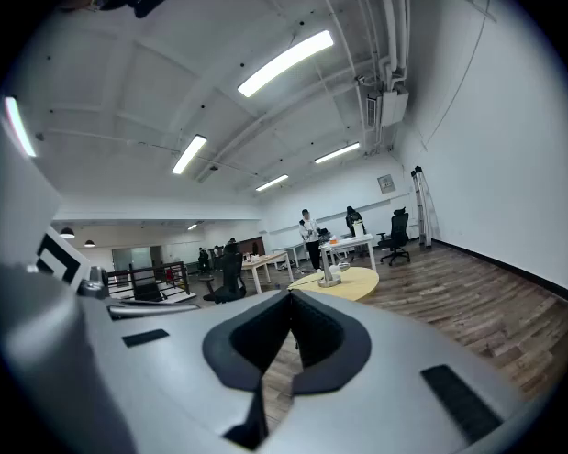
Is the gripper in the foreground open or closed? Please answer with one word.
Closed
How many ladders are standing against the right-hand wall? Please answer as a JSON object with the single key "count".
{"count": 1}
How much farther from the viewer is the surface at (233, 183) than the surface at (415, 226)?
About 180 centimetres.
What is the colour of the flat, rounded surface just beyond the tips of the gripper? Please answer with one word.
Yellow
